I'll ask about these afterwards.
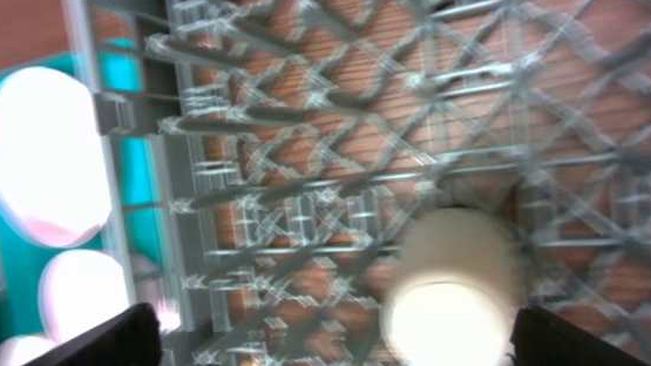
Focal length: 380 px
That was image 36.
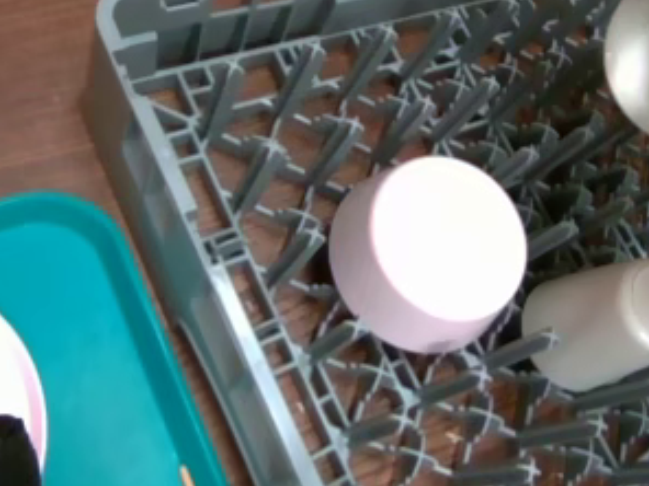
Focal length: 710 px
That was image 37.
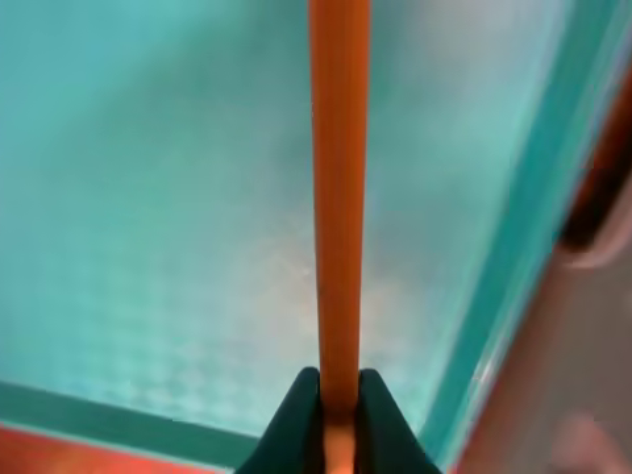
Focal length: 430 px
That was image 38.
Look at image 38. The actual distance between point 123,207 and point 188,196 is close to 1.2 inches.
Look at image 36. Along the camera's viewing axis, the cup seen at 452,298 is 6.4 inches out.
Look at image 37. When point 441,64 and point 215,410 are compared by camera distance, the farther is point 441,64.
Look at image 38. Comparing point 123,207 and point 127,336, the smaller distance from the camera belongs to point 123,207.
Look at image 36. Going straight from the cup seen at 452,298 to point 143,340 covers 4.9 inches.
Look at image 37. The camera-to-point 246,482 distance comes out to 16.1 inches.
